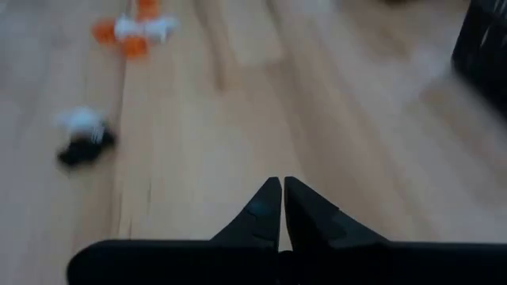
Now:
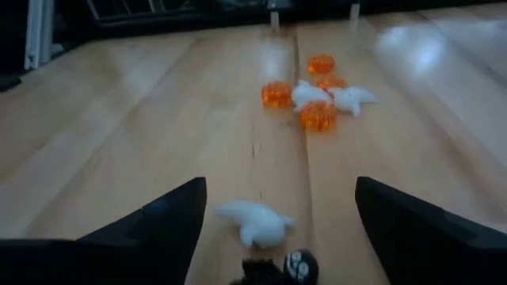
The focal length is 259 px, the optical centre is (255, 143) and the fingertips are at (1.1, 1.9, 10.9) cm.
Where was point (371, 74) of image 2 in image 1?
[185, 3]
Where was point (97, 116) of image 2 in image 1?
out of view
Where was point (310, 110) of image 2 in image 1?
[127, 38]
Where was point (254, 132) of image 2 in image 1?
[86, 64]
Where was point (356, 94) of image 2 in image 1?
[165, 23]
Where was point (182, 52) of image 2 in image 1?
out of view
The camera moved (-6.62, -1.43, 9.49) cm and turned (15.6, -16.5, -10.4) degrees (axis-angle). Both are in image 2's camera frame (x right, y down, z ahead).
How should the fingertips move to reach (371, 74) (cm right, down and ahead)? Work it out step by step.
Match in image 1: (185, 3)
Lens distortion: small
Corrected for the turn = (185, 3) rotated by (-15.6, 16.5, 10.4) degrees = (281, 84)
Parallax in x = 281 - 371 = -90 px
Pixels from centre = 281 - 255 = 26 px
Depth = (focal length × move right - pixels from centre × move ahead) / parallax = (259 × (-6.62) - 26 × 9.49) / (-90) = (-1714.58 - 246.74) / (-90) = -1961.32 / (-90) = 21.8 cm
Right of the camera ≈ 9.9 cm
Down from the camera ≈ -5.9 cm
From the fingertips = (right, down, depth) - fingertips = (9.9, -5.9, 21.8) - (1.1, 1.9, 10.9) = (8.8, -7.8, 10.9) cm
Between the fingers? no
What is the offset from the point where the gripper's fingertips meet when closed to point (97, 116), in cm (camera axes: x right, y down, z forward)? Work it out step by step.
Match in image 1: out of view, so can't triangulate
Estimated depth ≈ 21.0 cm
Right of the camera ≈ -13.0 cm
Down from the camera ≈ -2.2 cm
From the fingertips = (right, down, depth) - fingertips = (-13.0, -2.2, 21.0) - (1.1, 1.9, 10.9) = (-14.1, -4.1, 10.1) cm
Between the fingers? no
